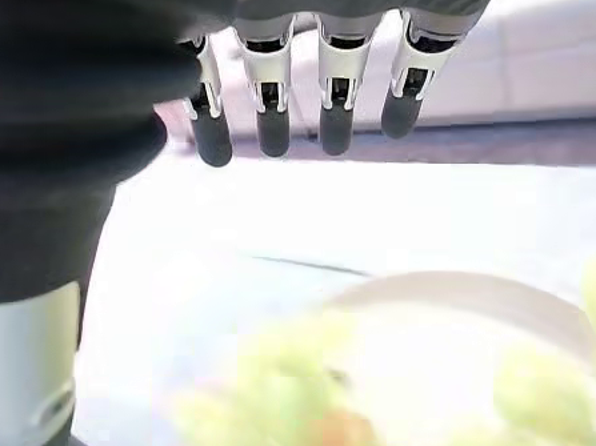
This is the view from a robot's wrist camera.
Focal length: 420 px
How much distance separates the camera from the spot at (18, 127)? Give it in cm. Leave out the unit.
5.0
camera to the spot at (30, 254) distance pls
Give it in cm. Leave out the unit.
6.2
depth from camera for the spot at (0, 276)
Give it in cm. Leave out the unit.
6.2
